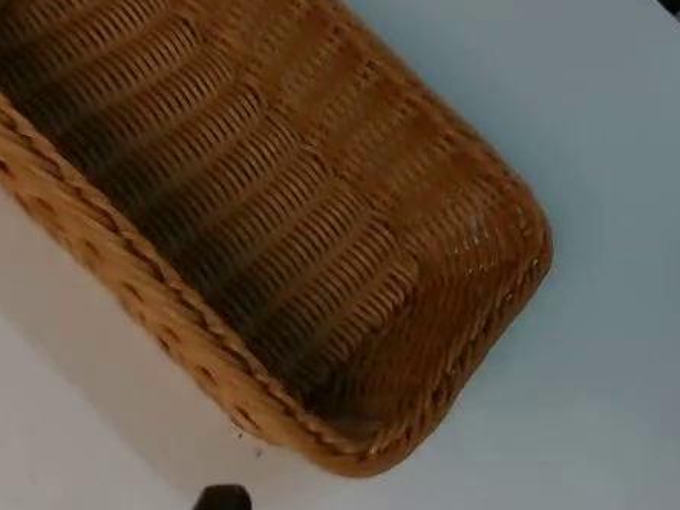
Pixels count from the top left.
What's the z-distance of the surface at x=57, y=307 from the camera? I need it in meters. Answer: approx. 0.387 meters
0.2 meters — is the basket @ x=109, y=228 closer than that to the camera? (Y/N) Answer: N
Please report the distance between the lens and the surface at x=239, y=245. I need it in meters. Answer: approx. 0.442 meters
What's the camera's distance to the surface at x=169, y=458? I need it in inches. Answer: approx. 14.8 inches
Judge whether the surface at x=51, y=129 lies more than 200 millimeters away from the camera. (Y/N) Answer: Y
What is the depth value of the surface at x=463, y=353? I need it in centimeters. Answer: approx. 39.3 centimeters
